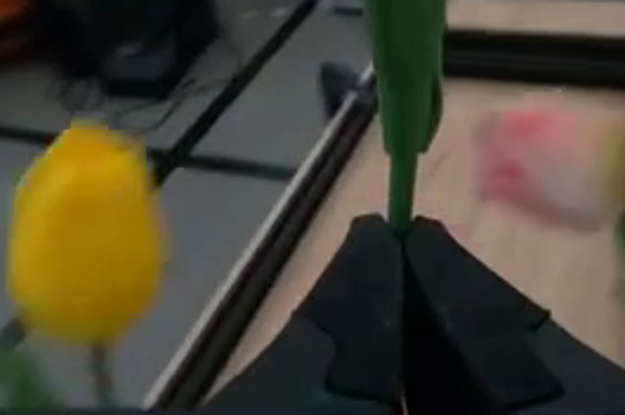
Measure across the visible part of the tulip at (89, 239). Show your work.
Real size: about 3.5 cm
Opposite edges: (13, 230), (163, 248)
Size in the image = sqrt((163 - 13)^2 + (248 - 230)^2) = 151 px
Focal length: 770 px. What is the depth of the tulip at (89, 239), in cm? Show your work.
Depth = focal length * real size / size in the image = 770 * 3.5 / 151 = 17.8 cm
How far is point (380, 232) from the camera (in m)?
0.100
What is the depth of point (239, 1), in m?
3.116
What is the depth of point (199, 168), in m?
2.202
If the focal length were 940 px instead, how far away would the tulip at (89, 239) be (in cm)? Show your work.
Depth = focal length * real size / size in the image = 940 * 3.5 / 151 = 21.8 cm
